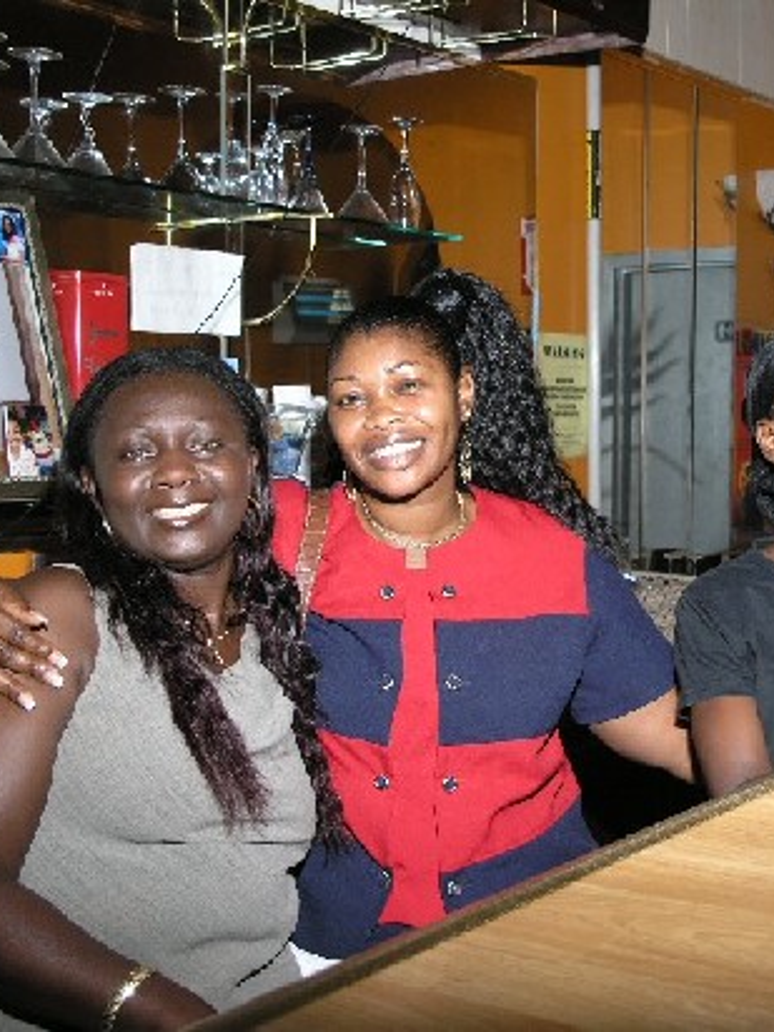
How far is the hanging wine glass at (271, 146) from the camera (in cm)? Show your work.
Edges: (270, 84), (269, 204)
True size ≈ 23.8 cm
Size in the image = √((270 - 269)² + (204 - 84)²) = 120 px
Focal length ≈ 1380 px
Distance from the camera = focal length · true size / size in the image = 1380 · 23.8 / 120 = 273.7 cm
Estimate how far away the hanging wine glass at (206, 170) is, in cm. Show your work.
Edges: (207, 151), (209, 192)
True size ≈ 8.0 cm
Size in the image = √((209 - 207)² + (192 - 151)²) = 41 px
Distance from the camera = focal length · true size / size in the image = 1380 · 8.0 / 41 = 269.3 cm
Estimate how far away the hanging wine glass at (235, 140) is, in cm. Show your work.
Edges: (240, 94), (238, 198)
True size ≈ 20.1 cm
Size in the image = √((240 - 238)² + (198 - 94)²) = 104 px
Distance from the camera = focal length · true size / size in the image = 1380 · 20.1 / 104 = 266.7 cm
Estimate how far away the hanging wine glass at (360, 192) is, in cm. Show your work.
Edges: (373, 124), (362, 221)
True size ≈ 20.7 cm
Size in the image = √((373 - 362)² + (221 - 124)²) = 98 px
Distance from the camera = focal length · true size / size in the image = 1380 · 20.7 / 98 = 291.5 cm
